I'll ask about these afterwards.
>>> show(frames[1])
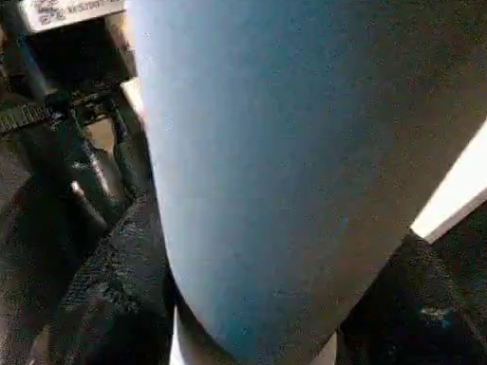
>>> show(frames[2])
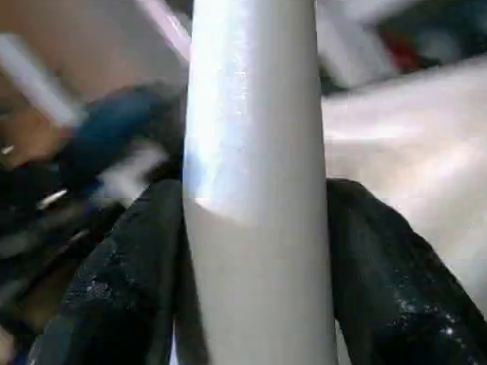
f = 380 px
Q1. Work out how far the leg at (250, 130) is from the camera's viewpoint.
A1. 8.7 centimetres

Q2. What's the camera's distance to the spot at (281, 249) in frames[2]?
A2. 8.0 centimetres

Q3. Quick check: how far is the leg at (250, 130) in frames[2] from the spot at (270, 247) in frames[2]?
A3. 2.7 centimetres

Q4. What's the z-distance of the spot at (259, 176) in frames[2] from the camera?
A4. 8.4 centimetres

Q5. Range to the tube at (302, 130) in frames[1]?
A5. 4.3 centimetres

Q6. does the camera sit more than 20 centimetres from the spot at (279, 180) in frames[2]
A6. no

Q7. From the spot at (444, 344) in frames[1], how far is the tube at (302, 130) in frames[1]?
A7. 4.9 centimetres

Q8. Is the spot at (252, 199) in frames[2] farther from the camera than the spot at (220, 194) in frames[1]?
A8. yes

